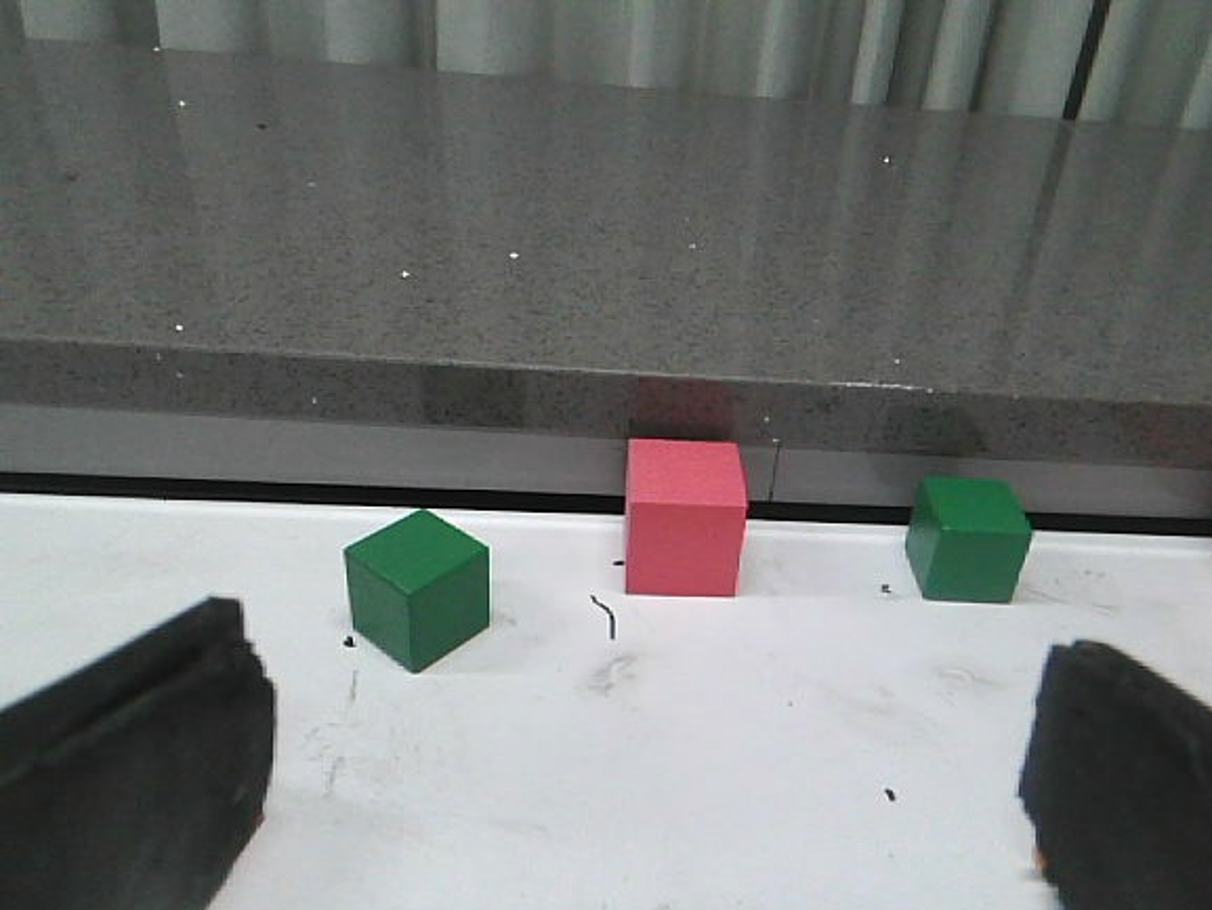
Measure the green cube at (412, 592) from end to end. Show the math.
Physical span ~ 7.3 cm
Edges: (355, 624), (488, 551)
Apparent span = sqrt((488 - 355)**2 + (624 - 551)**2) = 152 px
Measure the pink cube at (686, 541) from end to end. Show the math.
Physical span ~ 8.1 cm
Edges: (686, 442), (686, 595)
Apparent span = 595 - 442 = 153 px
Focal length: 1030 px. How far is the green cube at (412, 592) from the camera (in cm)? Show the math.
Depth = focal length * physical span / apparent span = 1030 * 7.3 / 152 = 49.5 cm
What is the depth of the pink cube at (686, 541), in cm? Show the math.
Depth = focal length * physical span / apparent span = 1030 * 8.1 / 153 = 54.5 cm
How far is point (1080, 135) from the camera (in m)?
1.055
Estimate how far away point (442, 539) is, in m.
0.487
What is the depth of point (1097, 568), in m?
0.589
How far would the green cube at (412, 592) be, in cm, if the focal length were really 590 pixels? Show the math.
Depth = focal length * physical span / apparent span = 590 * 7.3 / 152 = 28.3 cm
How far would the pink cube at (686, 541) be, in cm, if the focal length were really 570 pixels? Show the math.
Depth = focal length * physical span / apparent span = 570 * 8.1 / 153 = 30.2 cm
